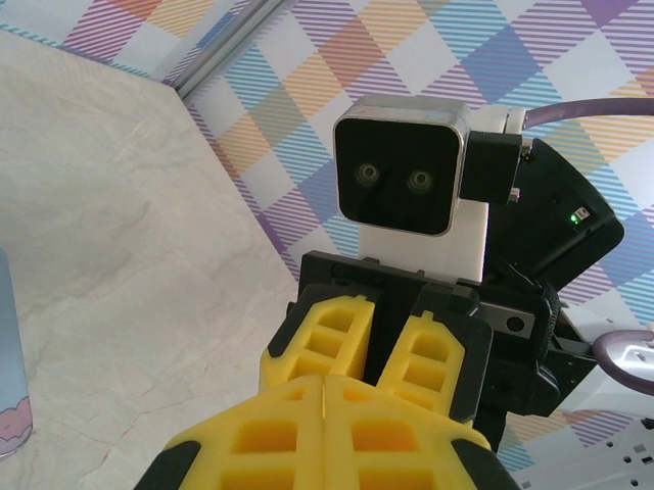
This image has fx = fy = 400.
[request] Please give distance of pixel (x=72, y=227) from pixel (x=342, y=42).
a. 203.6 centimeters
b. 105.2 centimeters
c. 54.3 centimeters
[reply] c.
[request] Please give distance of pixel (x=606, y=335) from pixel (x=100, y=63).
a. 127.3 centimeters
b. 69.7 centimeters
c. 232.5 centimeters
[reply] b.
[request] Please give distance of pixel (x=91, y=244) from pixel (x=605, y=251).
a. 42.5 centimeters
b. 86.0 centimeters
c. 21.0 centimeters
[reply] a.
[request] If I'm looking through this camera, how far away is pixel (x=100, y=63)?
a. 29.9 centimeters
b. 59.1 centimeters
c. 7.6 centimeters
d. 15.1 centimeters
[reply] b.
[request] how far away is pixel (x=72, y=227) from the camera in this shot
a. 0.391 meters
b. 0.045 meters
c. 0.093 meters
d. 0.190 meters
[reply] a.
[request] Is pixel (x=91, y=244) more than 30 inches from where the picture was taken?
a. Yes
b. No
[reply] b.
